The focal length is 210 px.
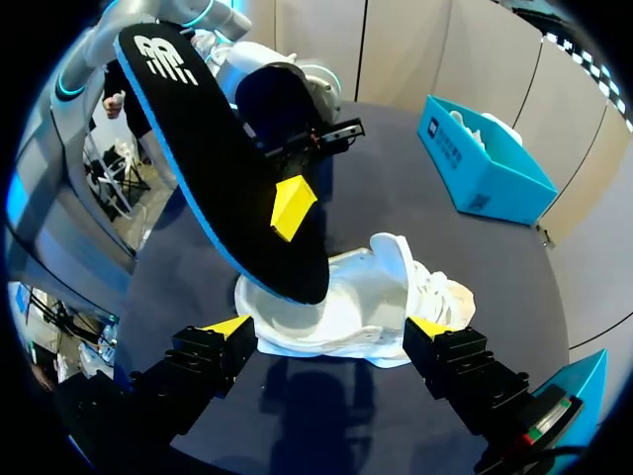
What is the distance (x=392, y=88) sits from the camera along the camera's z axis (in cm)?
120.9

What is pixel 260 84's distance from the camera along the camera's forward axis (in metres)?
0.13

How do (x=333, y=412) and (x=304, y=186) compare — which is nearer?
(x=304, y=186)

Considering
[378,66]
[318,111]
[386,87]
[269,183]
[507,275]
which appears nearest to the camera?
[269,183]

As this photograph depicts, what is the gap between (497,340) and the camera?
9.16 inches

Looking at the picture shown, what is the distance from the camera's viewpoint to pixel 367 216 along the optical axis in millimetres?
357

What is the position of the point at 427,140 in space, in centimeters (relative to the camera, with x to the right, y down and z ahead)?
(28.0, -29.8, 50.1)

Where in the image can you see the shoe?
(366, 302)

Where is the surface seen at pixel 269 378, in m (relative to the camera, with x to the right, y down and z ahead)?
(-0.075, 0.166, 0.210)

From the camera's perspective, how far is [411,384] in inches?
8.24

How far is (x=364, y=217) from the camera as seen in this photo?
355mm

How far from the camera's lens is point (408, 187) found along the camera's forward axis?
409 mm

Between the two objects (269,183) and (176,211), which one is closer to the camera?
(269,183)

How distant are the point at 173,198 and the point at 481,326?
0.65 m

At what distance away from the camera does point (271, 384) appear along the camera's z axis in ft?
0.67

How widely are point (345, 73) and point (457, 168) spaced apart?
1.30m

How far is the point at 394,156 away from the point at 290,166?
403 millimetres

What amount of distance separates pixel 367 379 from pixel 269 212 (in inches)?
8.80
